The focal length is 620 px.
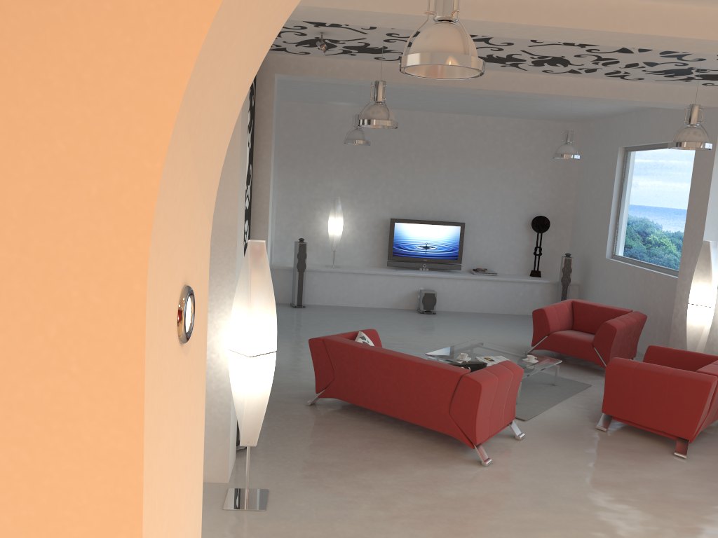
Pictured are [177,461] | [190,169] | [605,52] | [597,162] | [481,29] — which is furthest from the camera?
[597,162]

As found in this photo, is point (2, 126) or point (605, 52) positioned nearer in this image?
point (2, 126)

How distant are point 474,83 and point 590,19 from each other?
2.80 m

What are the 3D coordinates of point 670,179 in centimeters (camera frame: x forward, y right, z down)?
(868, 435, -125)

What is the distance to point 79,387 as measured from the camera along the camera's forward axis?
85 centimetres

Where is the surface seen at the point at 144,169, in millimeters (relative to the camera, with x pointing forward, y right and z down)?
(817, -282, -130)

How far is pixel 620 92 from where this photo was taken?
704 cm

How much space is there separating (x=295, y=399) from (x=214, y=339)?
2109mm

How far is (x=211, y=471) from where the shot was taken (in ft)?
14.6

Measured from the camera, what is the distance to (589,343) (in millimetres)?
7775

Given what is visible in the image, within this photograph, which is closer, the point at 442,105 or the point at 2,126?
the point at 2,126

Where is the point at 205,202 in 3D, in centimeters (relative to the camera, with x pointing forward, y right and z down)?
(120, -30, -13)

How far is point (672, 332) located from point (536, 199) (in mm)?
4260

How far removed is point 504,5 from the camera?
4.11 metres

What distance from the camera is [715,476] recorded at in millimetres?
5064

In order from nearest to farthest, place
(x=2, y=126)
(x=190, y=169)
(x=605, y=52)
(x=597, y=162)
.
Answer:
1. (x=2, y=126)
2. (x=190, y=169)
3. (x=605, y=52)
4. (x=597, y=162)

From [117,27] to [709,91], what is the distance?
7.83 metres

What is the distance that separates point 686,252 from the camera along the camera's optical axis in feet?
25.1

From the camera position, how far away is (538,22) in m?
4.14

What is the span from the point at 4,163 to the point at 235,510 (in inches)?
147

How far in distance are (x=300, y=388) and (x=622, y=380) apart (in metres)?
3.18

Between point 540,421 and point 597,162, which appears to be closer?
point 540,421

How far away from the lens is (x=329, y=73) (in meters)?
6.80
